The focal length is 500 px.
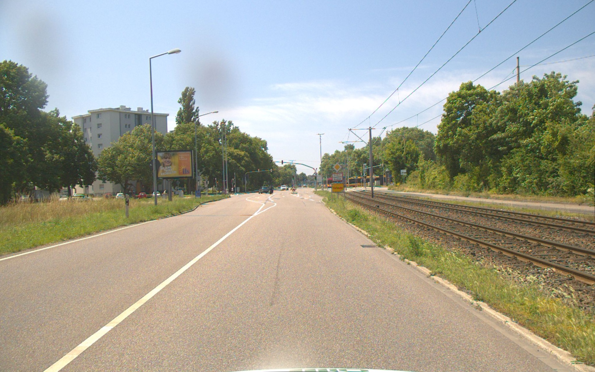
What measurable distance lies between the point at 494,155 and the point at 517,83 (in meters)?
6.56

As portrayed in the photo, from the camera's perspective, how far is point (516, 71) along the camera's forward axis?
142 feet

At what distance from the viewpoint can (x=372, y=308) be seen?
6418 mm

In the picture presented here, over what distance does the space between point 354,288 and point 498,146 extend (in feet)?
131

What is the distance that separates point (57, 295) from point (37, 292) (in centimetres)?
63

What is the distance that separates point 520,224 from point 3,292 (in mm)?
15311

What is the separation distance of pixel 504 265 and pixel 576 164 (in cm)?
2601

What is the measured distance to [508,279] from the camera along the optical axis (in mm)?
7786

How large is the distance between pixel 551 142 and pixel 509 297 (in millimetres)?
31730

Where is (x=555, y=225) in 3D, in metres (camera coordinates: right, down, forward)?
(7.94, 1.27, 15.71)

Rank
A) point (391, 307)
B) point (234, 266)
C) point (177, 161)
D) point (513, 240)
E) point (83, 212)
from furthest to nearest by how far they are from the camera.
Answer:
1. point (177, 161)
2. point (83, 212)
3. point (513, 240)
4. point (234, 266)
5. point (391, 307)

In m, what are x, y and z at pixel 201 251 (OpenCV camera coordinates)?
(-2.42, 1.57, 12.03)

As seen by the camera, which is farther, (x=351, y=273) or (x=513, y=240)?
(x=513, y=240)

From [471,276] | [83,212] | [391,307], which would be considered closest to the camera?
[391,307]

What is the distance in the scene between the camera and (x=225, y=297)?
23.0 feet

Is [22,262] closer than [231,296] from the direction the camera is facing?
No

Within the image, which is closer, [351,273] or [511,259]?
[351,273]

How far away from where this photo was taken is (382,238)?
14.2 m

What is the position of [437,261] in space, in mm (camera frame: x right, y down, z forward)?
(2601, 1435, 9642)

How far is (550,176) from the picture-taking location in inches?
1383

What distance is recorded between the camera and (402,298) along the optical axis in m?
7.02

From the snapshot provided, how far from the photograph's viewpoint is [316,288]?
768 centimetres

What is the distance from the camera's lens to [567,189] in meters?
33.1
